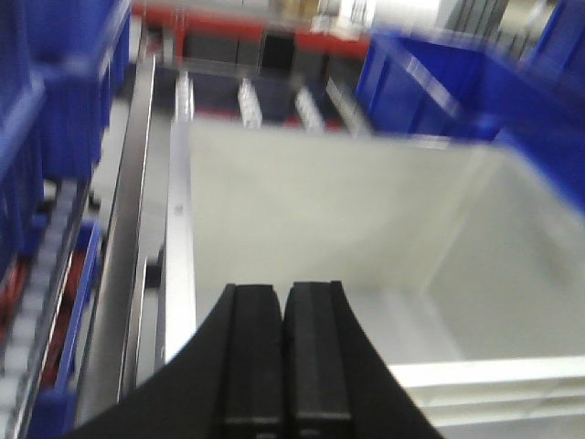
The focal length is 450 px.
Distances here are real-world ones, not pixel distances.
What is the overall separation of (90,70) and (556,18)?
1.08 m

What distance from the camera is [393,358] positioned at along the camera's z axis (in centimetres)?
54.0

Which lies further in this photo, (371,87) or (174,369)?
(371,87)

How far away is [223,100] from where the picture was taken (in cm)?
120.1

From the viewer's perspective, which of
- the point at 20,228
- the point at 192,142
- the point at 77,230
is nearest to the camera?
the point at 192,142

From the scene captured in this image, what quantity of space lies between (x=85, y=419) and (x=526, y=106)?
3.354 ft

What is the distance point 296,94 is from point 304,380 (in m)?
1.02

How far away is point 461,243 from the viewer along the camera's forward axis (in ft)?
1.89

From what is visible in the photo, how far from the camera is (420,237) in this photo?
0.58 meters

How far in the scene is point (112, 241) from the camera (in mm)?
578

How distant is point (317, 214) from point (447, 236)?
17.9 centimetres

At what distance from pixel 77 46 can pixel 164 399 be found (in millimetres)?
792

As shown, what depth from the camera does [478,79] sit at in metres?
1.09

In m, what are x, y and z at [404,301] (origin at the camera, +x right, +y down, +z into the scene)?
(0.164, 0.136, 0.610)

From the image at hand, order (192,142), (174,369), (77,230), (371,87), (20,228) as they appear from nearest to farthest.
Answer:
(174,369)
(192,142)
(20,228)
(77,230)
(371,87)

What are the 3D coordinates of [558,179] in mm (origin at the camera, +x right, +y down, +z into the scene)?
(457, -34, 756)

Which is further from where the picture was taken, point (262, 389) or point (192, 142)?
point (192, 142)

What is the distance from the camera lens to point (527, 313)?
0.48 meters

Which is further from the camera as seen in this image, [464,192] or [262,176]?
[464,192]

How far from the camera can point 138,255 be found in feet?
1.99

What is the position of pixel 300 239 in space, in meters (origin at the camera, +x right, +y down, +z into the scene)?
(0.022, 0.047, 0.543)

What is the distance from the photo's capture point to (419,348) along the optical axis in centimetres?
55.5

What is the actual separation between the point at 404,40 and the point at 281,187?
67.9 centimetres
